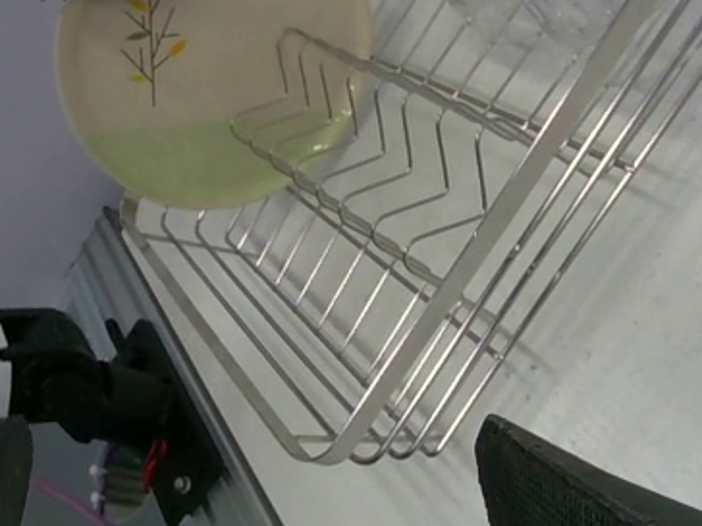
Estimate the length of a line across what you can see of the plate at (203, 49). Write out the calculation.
Physical size ~ 20.5 cm
Edges: (56, 47), (370, 37)
Size in pixels = sqrt((370 - 56)**2 + (47 - 37)**2) = 314 px
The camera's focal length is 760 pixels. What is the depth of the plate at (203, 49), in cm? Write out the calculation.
Distance = focal length * physical size / size in pixels = 760 * 20.5 / 314 = 49.6 cm
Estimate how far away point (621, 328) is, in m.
0.355
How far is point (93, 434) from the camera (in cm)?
57.8
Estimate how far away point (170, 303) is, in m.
0.676
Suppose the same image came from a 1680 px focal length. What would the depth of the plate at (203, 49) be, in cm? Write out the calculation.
Distance = focal length * physical size / size in pixels = 1680 * 20.5 / 314 = 109.7 cm
